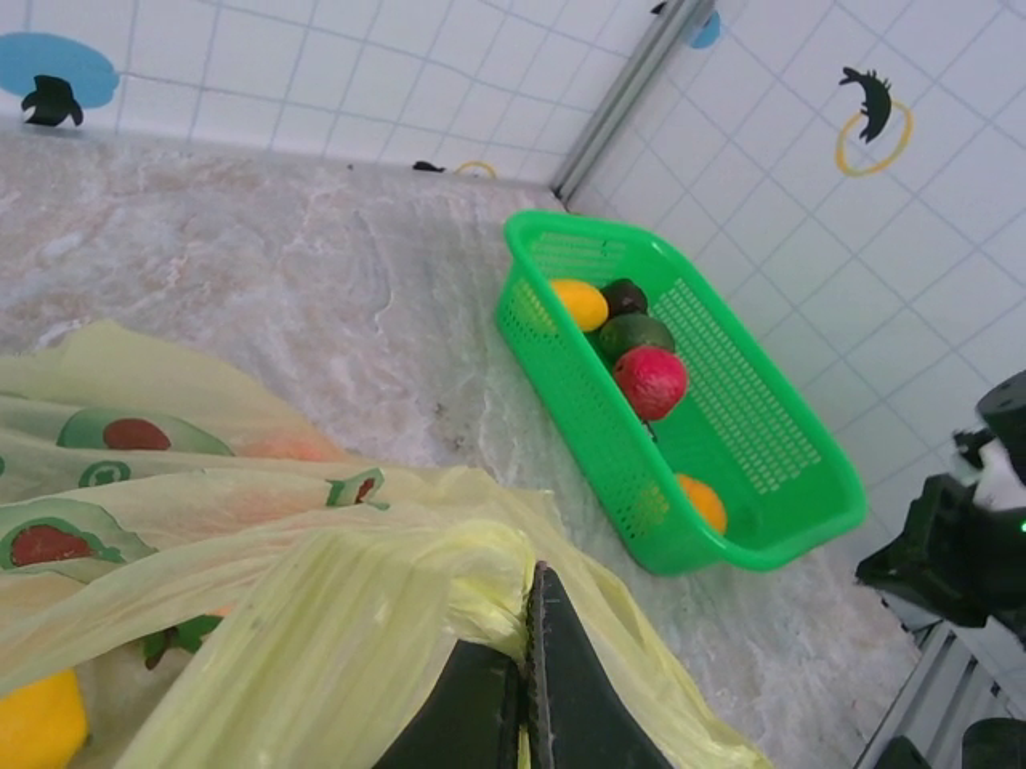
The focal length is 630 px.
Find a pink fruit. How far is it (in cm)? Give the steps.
Pixel: (650, 375)
Opposite edges: (633, 350), (672, 408)
Size in the image = √((672 - 633)² + (408 - 350)²) = 70 px
Actual size ≈ 6.6 cm
Distance from the camera = focal length · actual size / size in the image = 630 · 6.6 / 70 = 59.4 cm
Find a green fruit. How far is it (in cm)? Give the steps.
Pixel: (626, 332)
Opposite edges: (599, 341), (667, 330)
Size in the image = √((667 - 599)² + (341 - 330)²) = 69 px
Actual size ≈ 7.3 cm
Distance from the camera = focal length · actual size / size in the image = 630 · 7.3 / 69 = 66.7 cm
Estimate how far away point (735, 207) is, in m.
0.79
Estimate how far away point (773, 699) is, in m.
0.48
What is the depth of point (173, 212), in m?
0.50
